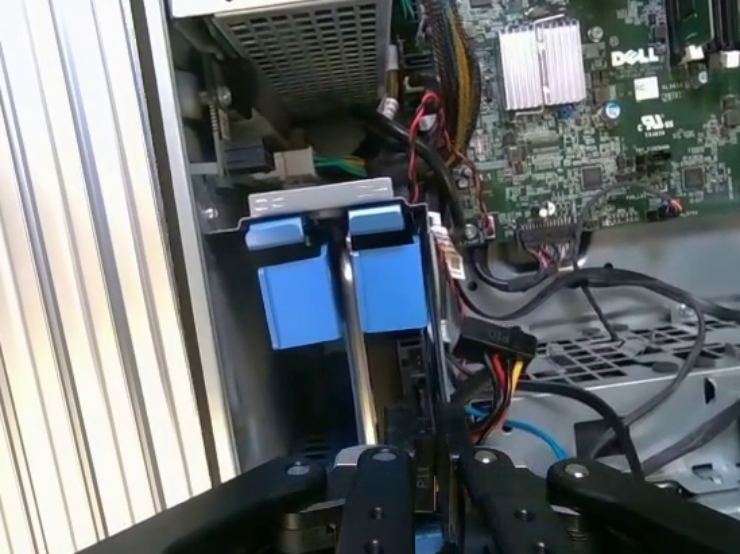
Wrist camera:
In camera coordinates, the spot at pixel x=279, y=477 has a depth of 4.2 in.
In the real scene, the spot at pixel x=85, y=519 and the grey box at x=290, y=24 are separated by 13.1 in, point to point.
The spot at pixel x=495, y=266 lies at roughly 12.1 in from the camera.
